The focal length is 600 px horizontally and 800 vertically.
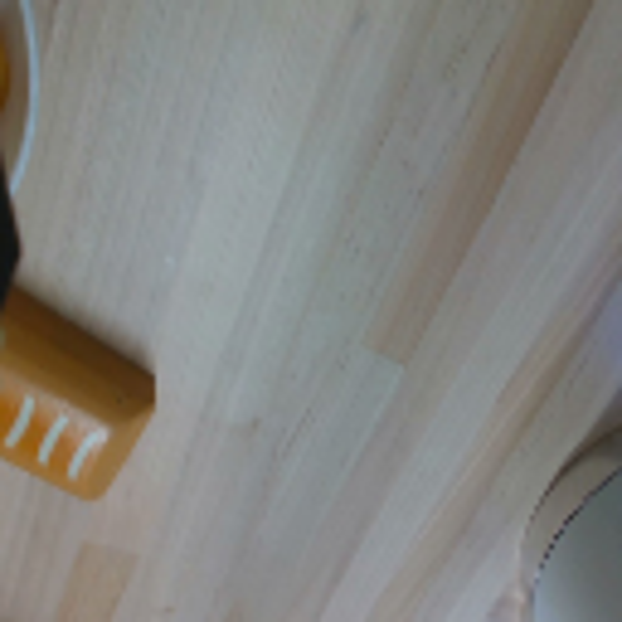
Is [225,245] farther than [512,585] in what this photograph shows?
No

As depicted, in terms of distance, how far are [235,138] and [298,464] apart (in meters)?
0.142

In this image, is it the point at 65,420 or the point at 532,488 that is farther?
the point at 532,488

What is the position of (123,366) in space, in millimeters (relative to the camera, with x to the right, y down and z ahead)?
(-88, 20, 282)

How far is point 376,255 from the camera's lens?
0.937 feet

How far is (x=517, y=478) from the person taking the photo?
1.193 feet

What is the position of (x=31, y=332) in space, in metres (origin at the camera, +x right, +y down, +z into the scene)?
(-0.120, 0.008, 0.259)

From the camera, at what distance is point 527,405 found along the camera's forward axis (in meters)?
0.340

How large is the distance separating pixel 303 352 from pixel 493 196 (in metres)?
0.107

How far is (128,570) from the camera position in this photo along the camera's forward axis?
337 mm

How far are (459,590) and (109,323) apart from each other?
26.2 cm

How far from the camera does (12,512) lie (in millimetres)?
305

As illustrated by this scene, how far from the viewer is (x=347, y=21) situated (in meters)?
0.242

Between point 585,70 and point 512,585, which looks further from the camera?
point 512,585

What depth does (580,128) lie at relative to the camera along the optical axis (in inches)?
10.91

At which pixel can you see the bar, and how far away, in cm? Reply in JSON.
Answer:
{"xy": [65, 396], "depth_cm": 26.4}

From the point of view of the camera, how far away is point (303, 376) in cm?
30.7

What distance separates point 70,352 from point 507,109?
210mm
